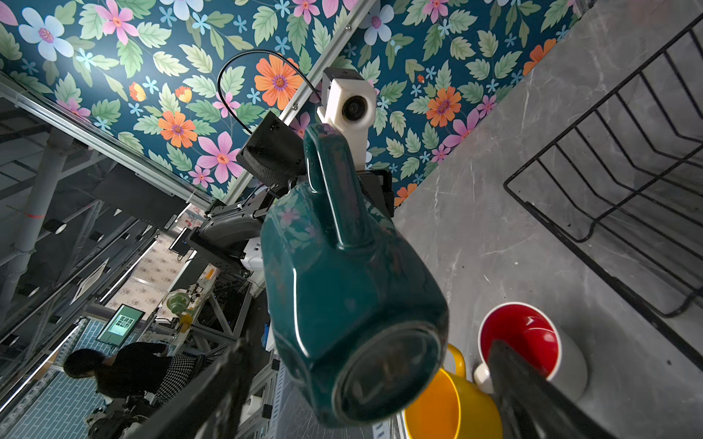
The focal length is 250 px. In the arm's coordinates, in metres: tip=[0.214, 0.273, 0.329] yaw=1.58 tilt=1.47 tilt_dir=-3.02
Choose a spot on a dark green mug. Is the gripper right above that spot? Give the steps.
Dark green mug: pixel (360, 311)
Where the gripper would land: (365, 351)
Error right in the picture ≈ 0.013 m, after correcting for the viewing angle (in raw pixels, the point is left of the landing spot)
Error up in the picture ≈ 0.003 m
Picture right, in the arm's axes = (cos(yaw), sin(yaw)) = (cos(1.58), sin(1.58)) = (-0.009, 1.000)
Picture up, in the arm's axes = (-sin(yaw), cos(yaw)) = (-1.000, -0.009)
Move = error right × picture right + error up × picture up = 0.013 × (-0.009, 1.000) + 0.003 × (-1.000, -0.009) = (-0.003, 0.013) m
Target = tip + move = (0.214, 0.273) + (-0.003, 0.013) = (0.211, 0.286) m
Distance to move = √((-0.003)² + 0.013²) = 0.013 m
Lined up (within 0.02 m)? 0.013 < 0.02, so yes
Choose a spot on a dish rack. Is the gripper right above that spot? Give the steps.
Dish rack: pixel (609, 186)
Where the gripper would land: (365, 351)
Error right in the picture ≈ 0.188 m
Error up in the picture ≈ 0.253 m
Picture right, in the arm's axes = (cos(yaw), sin(yaw)) = (cos(1.58), sin(1.58)) = (-0.009, 1.000)
Picture up, in the arm's axes = (-sin(yaw), cos(yaw)) = (-1.000, -0.009)
Move = error right × picture right + error up × picture up = 0.188 × (-0.009, 1.000) + 0.253 × (-1.000, -0.009) = (-0.255, 0.186) m
Target = tip + move = (0.214, 0.273) + (-0.255, 0.186) = (-0.041, 0.459) m
Distance to move = √((-0.255)² + 0.186²) = 0.316 m
Lined up (within 0.02 m)? 0.316 ≥ 0.02, so no
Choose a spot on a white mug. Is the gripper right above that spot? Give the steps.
White mug: pixel (516, 323)
Where the gripper would land: (365, 351)
Error right in the picture ≈ -0.003 m
Error up in the picture ≈ 0.129 m
Picture right, in the arm's axes = (cos(yaw), sin(yaw)) = (cos(1.58), sin(1.58)) = (-0.009, 1.000)
Picture up, in the arm's axes = (-sin(yaw), cos(yaw)) = (-1.000, -0.009)
Move = error right × picture right + error up × picture up = -0.003 × (-0.009, 1.000) + 0.129 × (-1.000, -0.009) = (-0.129, -0.004) m
Target = tip + move = (0.214, 0.273) + (-0.129, -0.004) = (0.085, 0.269) m
Distance to move = √((-0.129)² + (-0.004)²) = 0.129 m
Lined up (within 0.02 m)? 0.129 ≥ 0.02, so no
